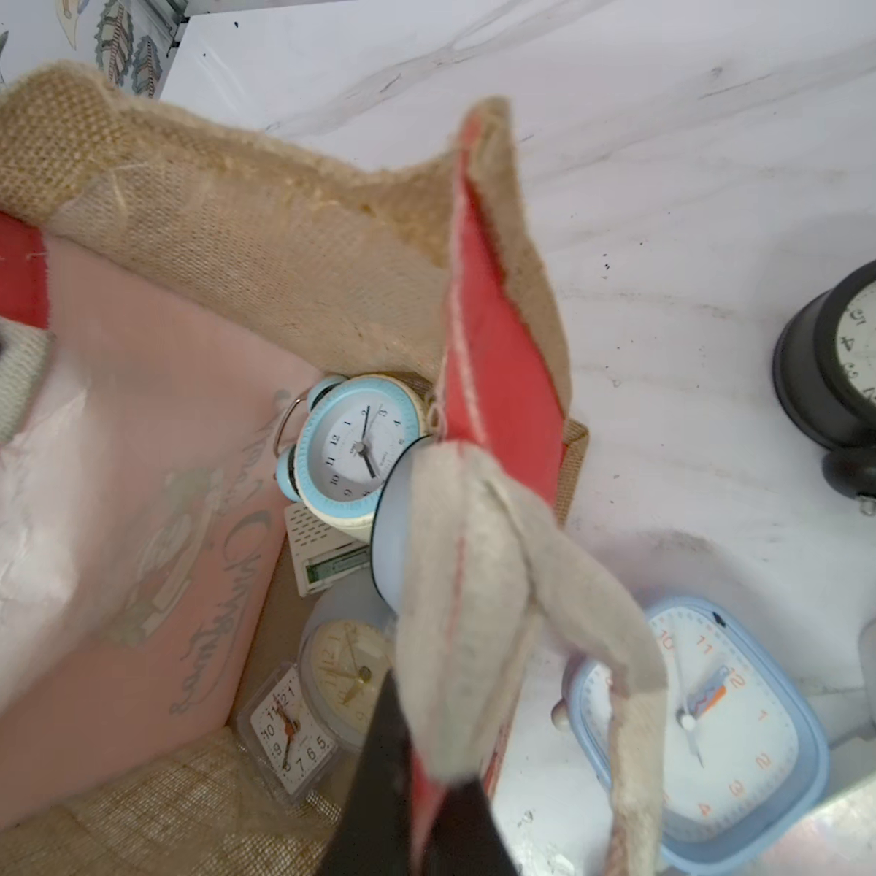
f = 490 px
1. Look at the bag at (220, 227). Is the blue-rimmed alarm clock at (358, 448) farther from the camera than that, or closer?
farther
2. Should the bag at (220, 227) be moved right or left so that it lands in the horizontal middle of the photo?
right
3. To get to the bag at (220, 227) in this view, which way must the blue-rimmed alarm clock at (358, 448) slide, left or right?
left
